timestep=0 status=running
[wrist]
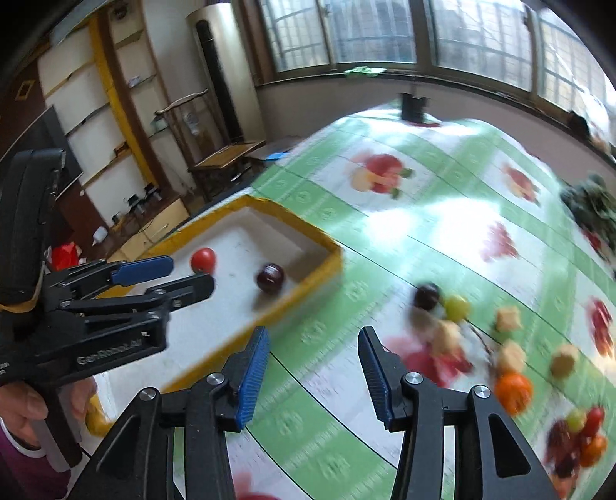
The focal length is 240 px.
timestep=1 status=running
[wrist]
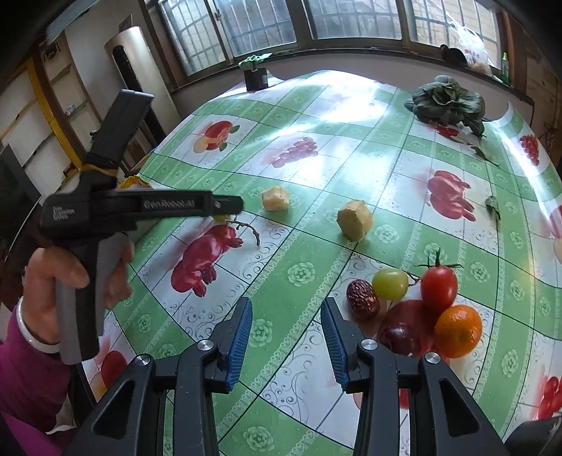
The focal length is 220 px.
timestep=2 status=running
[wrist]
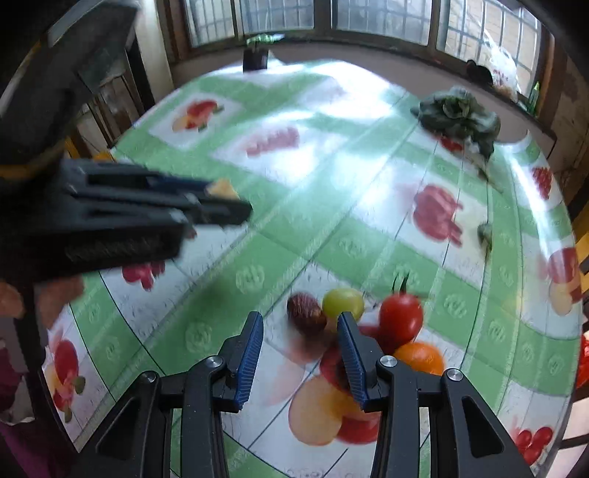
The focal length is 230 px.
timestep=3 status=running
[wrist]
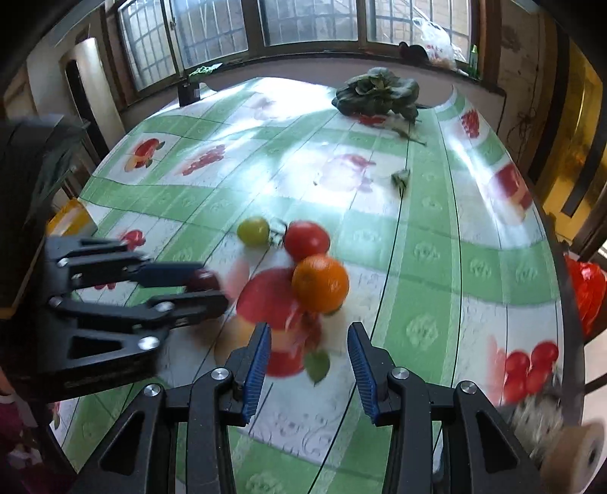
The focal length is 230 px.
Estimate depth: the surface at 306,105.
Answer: 41 centimetres.
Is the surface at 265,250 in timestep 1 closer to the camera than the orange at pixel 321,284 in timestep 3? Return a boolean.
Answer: False
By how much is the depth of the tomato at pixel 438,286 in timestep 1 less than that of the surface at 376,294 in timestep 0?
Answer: 10 centimetres.
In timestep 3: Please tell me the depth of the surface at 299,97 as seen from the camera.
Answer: 42 centimetres.
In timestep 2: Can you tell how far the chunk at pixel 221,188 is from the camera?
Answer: 13 centimetres.
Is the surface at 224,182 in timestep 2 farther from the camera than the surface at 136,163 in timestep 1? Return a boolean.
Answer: False
